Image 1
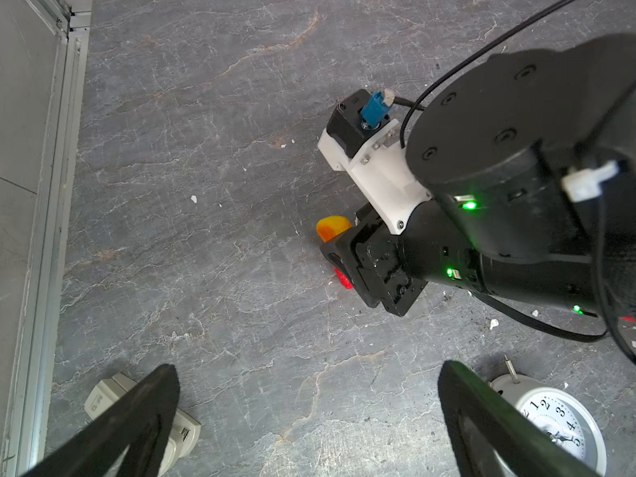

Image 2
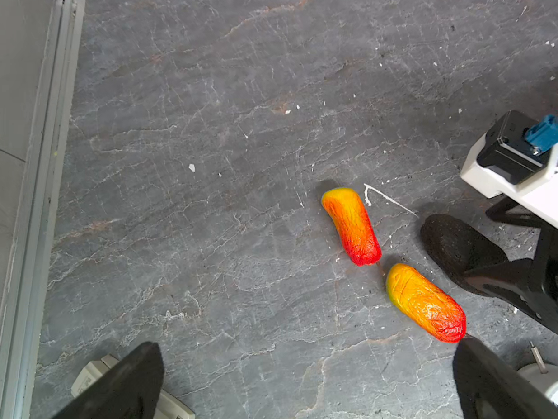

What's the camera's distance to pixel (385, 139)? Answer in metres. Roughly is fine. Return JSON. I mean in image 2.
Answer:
{"estimate_m": 0.35}
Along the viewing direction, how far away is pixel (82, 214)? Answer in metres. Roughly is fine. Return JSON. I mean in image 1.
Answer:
{"estimate_m": 0.32}
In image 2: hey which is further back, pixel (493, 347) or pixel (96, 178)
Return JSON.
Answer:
{"estimate": "pixel (96, 178)"}
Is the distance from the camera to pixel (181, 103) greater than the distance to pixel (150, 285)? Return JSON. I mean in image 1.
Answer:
{"estimate": true}
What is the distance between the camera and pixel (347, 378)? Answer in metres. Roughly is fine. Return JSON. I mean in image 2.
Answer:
{"estimate_m": 0.30}
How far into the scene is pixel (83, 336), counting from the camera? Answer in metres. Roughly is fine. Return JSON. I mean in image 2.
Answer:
{"estimate_m": 0.33}
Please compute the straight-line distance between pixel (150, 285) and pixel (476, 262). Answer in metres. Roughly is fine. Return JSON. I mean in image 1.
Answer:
{"estimate_m": 0.32}
